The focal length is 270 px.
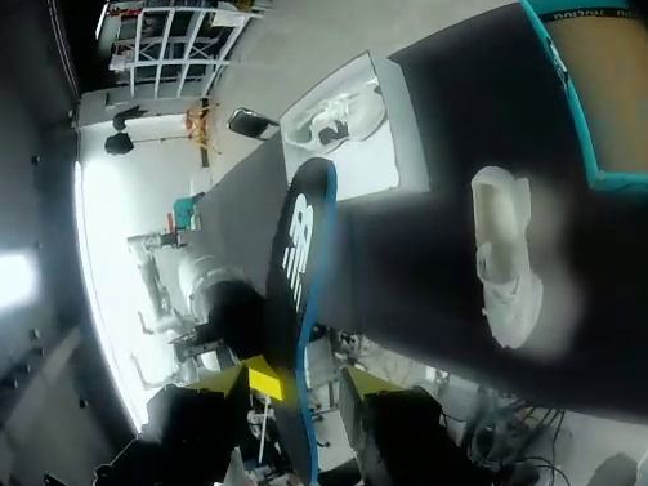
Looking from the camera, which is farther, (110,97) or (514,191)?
(110,97)

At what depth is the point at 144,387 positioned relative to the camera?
1544 millimetres

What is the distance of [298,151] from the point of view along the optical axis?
737 mm

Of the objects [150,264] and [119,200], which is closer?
[150,264]

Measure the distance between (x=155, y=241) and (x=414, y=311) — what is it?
1.48m

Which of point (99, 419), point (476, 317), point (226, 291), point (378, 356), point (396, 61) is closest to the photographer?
point (226, 291)

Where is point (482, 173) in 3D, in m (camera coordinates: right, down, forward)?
(0.219, -0.099, 0.321)

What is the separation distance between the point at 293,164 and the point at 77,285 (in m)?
4.52

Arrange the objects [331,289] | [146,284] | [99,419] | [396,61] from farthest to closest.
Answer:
[99,419], [146,284], [331,289], [396,61]

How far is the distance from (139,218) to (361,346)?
3922mm

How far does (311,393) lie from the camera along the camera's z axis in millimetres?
2666

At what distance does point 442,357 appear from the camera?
0.52 m

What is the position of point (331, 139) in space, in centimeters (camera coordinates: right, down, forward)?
(2.3, -25.7, 64.4)

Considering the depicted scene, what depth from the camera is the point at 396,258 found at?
1.994ft

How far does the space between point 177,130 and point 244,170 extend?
3.93m

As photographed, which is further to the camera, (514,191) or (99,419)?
(99,419)

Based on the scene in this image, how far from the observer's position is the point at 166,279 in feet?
12.37

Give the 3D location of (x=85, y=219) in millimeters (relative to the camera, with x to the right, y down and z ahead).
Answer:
(-3799, -489, 3134)

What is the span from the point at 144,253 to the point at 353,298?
1284 mm

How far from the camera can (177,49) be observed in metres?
2.92

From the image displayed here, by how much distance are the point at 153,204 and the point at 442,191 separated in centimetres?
456.4

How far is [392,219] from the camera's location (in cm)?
60.3

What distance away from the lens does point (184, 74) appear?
340.2cm
